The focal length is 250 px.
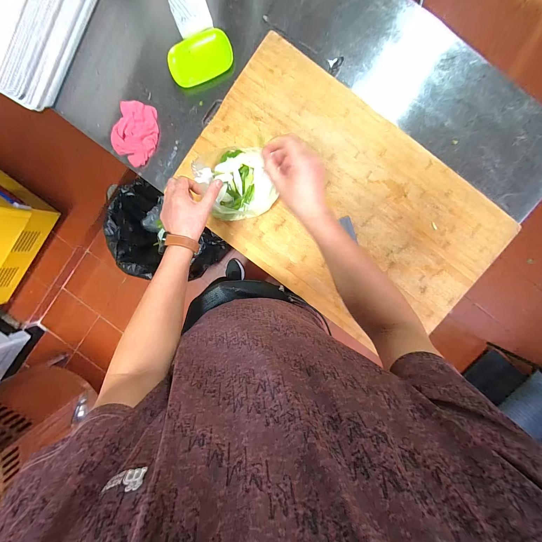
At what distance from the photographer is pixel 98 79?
0.735 metres

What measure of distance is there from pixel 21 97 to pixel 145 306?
67.4 cm

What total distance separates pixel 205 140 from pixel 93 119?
0.395 meters

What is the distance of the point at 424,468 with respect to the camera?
0.640 feet

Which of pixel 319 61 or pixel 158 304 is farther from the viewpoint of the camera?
pixel 319 61

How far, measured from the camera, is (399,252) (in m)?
0.688

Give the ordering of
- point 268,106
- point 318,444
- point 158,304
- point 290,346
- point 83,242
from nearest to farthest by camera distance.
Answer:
point 318,444, point 290,346, point 158,304, point 268,106, point 83,242

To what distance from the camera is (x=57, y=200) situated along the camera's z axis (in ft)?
4.912

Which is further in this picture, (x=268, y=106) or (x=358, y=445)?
(x=268, y=106)

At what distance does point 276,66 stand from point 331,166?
299mm

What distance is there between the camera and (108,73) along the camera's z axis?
0.745 metres

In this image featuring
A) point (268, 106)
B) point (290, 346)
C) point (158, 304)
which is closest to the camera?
point (290, 346)

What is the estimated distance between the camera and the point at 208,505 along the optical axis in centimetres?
18.4

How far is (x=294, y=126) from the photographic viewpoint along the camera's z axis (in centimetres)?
66.2

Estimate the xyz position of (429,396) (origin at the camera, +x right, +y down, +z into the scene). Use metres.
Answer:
(0.169, 0.134, 0.261)

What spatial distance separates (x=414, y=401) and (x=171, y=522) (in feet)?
0.789

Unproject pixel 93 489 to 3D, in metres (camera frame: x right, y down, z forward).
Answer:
(-0.149, 0.185, 0.207)

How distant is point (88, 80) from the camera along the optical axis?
28.37 inches

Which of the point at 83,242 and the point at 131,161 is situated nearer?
the point at 131,161

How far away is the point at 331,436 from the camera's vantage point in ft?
0.755

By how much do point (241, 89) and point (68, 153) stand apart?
1.376m

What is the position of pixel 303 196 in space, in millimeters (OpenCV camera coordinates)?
(52, -120, 395)

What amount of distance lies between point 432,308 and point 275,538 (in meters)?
0.700
